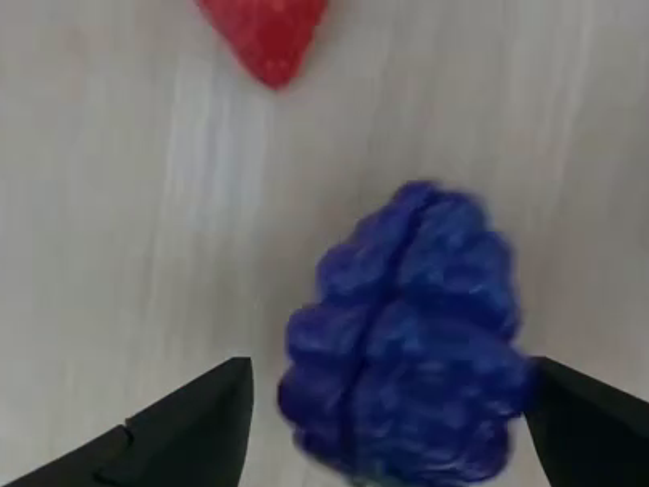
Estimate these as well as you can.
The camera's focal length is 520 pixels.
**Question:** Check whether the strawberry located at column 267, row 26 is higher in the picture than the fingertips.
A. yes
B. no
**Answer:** A. yes

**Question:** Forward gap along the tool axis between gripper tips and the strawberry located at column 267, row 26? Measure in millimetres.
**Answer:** 11 mm

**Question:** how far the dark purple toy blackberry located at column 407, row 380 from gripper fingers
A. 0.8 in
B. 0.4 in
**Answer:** A. 0.8 in

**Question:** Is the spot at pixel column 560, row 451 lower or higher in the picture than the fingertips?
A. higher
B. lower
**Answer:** B. lower

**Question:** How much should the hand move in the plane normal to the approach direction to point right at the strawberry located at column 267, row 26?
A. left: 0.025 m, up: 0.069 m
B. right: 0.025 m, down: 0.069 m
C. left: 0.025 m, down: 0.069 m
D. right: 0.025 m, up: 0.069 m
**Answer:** A. left: 0.025 m, up: 0.069 m

